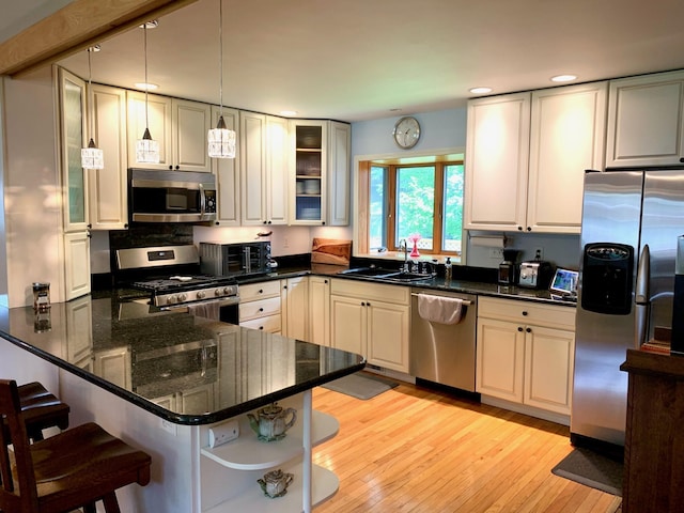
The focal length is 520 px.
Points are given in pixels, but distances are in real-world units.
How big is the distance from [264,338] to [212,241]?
256 centimetres

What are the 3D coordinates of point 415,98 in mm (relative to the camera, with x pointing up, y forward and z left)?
(1253, 4117, -582)

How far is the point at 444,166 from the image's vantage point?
16.0 feet

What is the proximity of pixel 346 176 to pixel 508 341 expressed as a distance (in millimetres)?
2390

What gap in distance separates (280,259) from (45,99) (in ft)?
9.05

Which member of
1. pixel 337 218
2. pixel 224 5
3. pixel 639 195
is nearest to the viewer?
pixel 224 5

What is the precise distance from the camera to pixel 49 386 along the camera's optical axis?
266 cm

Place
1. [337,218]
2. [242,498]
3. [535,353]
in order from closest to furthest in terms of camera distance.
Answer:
[242,498] < [535,353] < [337,218]

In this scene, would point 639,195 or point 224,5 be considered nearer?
point 224,5

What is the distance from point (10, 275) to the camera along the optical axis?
2.95 metres

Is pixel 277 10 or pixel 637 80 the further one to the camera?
pixel 637 80

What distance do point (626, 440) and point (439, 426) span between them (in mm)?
1659

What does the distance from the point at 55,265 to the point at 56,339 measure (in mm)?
920

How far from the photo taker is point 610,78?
135 inches

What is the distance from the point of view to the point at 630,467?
6.71 feet

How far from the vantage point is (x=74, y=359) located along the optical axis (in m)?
2.03

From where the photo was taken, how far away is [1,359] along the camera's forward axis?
3.06m

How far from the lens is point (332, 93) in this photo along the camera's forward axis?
3945 mm

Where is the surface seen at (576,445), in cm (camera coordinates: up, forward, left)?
(-122, 336, -152)

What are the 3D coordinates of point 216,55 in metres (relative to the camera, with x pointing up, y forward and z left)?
(1.15, 2.97, 0.72)

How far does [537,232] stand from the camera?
3.91 m

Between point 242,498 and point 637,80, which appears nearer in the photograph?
point 242,498

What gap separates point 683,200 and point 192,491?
9.43ft
